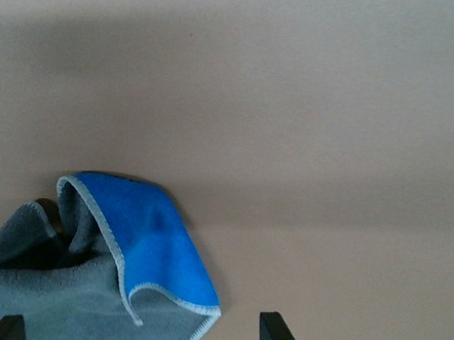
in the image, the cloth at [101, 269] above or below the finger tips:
above
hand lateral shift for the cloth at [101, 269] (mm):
left by 30
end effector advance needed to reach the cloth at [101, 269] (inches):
3
